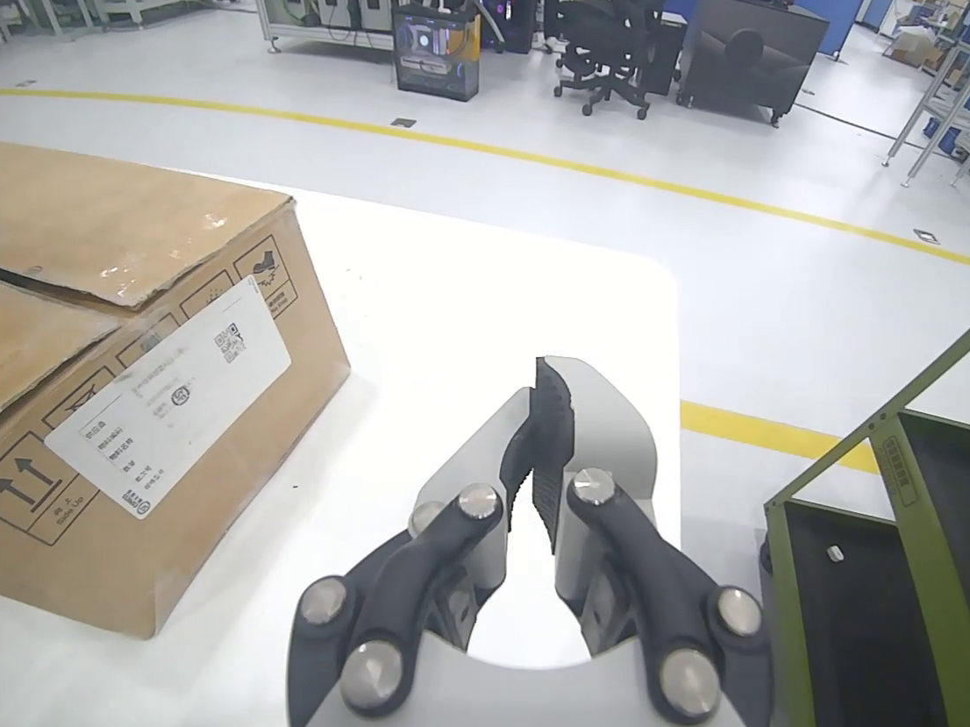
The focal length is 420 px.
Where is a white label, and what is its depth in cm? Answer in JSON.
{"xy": [148, 426], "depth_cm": 20.9}
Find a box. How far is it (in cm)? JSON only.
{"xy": [167, 346], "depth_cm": 20.9}
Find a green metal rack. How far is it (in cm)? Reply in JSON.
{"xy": [947, 652], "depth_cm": 45.8}
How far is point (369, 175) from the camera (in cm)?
187.0
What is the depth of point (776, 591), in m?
0.84
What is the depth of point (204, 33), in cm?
307.8
